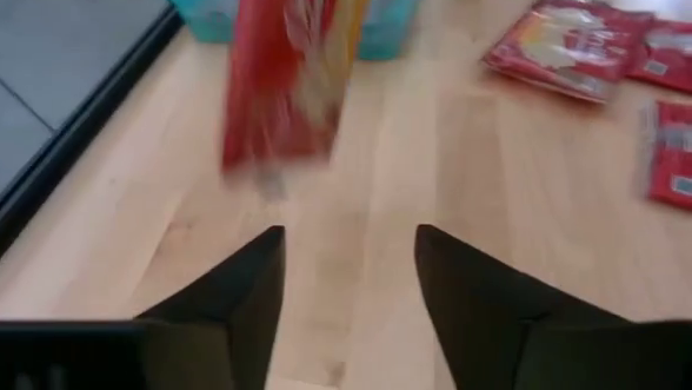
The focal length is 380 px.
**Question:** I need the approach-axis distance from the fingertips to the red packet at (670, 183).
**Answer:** 0.139 m

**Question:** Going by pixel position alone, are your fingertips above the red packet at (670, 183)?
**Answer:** no

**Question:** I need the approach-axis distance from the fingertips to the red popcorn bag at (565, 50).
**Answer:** 0.266 m

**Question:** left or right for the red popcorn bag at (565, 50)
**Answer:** right

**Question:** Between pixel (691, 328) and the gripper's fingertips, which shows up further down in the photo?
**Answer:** pixel (691, 328)

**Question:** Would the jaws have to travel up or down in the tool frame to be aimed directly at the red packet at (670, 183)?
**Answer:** down

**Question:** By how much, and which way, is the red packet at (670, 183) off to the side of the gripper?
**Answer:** right 0.222 m

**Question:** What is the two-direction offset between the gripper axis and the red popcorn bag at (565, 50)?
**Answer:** right 0.212 m / up 0.051 m

